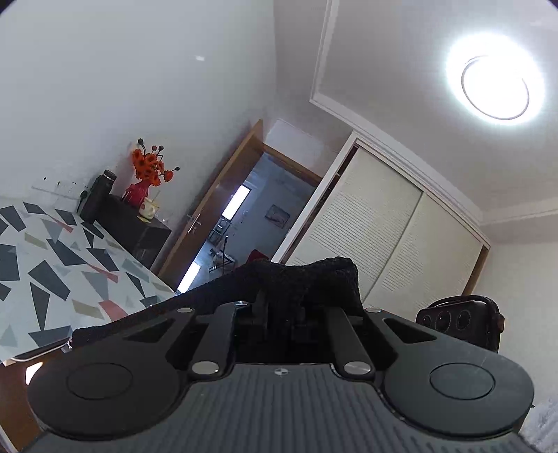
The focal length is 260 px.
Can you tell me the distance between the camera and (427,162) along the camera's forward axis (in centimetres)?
210.1

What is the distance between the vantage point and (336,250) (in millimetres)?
2137

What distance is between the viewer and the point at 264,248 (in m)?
4.804

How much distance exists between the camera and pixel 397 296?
2086mm

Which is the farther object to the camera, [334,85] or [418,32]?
[334,85]

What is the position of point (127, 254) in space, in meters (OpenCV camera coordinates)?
(-0.621, 0.100, 0.918)

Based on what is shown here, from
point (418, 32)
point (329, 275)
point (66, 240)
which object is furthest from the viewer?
point (418, 32)

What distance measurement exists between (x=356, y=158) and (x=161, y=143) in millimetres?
1641

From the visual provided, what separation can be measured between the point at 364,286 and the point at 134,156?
6.397ft

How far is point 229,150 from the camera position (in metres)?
2.119

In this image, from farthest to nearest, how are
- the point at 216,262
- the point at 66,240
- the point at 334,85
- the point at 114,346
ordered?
the point at 216,262, the point at 334,85, the point at 66,240, the point at 114,346

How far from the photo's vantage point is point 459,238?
214.1 cm

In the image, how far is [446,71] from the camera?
1103mm

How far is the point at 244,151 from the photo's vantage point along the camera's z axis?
7.345 ft

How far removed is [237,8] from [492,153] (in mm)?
1954

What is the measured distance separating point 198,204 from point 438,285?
7.622ft

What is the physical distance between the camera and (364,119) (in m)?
2.122

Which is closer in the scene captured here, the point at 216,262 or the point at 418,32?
the point at 418,32

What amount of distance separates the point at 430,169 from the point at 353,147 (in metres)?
0.781

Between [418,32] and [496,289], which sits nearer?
[418,32]

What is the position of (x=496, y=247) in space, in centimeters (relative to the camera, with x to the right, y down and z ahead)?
(227.4, 18.7, 204.3)

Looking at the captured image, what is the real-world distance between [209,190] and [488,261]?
111.61 inches

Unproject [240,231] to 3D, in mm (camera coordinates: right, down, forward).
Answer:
(-748, 25, 4754)
